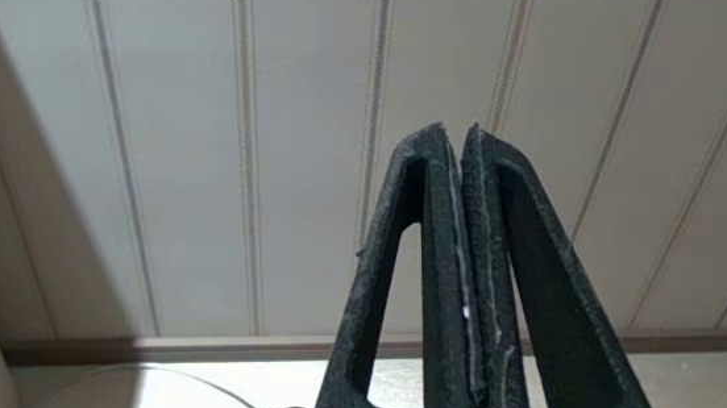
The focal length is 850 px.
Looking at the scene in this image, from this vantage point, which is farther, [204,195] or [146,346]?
[146,346]

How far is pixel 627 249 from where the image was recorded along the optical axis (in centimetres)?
108.2

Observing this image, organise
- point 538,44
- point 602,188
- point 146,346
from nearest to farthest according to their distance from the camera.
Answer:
point 538,44 → point 602,188 → point 146,346

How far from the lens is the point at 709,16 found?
0.811 m

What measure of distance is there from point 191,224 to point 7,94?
255 millimetres

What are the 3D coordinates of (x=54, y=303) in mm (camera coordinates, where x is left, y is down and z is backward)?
(397, 127, -1089)

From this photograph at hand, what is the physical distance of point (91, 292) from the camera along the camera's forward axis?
108.0 cm

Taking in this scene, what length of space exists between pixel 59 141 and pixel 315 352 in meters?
0.471

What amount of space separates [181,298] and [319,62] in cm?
42.5

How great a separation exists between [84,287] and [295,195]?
0.312 meters

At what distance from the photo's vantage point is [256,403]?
45.06 inches

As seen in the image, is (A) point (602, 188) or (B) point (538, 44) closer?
(B) point (538, 44)

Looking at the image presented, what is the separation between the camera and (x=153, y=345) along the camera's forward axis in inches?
45.88

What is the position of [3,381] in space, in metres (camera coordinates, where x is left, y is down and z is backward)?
(0.454, 0.223, -1.070)

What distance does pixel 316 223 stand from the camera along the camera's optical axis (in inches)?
39.68

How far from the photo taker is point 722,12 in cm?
80.9

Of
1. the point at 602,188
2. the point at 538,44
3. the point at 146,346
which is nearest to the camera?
the point at 538,44

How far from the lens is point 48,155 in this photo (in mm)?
899

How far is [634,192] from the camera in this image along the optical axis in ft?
3.277

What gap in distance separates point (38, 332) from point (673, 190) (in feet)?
2.739

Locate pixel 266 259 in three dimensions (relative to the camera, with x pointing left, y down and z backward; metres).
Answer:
(0.122, 0.070, -1.053)

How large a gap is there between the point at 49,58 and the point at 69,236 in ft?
0.861
